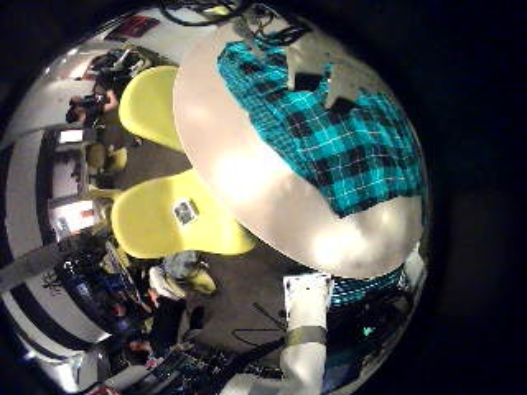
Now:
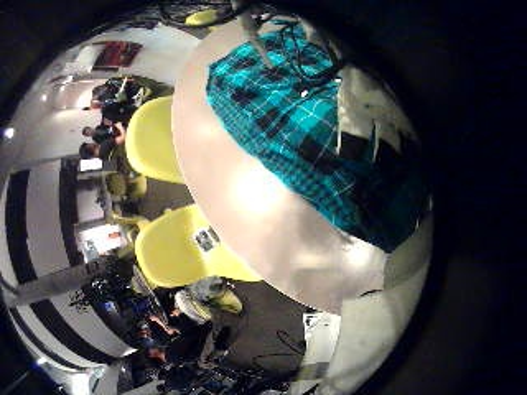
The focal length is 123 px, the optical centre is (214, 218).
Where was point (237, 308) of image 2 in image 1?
[211, 288]
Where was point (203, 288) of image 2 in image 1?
[178, 266]
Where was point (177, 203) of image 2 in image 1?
[155, 175]
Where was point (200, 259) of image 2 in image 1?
[177, 232]
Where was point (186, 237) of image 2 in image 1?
[165, 209]
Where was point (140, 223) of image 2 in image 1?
[117, 195]
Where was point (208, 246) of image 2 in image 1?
[186, 218]
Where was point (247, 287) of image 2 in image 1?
[221, 265]
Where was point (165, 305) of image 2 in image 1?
[138, 285]
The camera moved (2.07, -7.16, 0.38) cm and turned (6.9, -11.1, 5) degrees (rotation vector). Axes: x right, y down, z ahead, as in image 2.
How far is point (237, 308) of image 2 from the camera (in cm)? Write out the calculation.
Same point in image 1: (211, 288)
Lens distortion: too large to triangulate
Depth ≈ 129.1 cm
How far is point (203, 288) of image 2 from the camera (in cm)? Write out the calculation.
Same point in image 1: (178, 266)
Lens distortion: too large to triangulate
Depth ≈ 113.2 cm
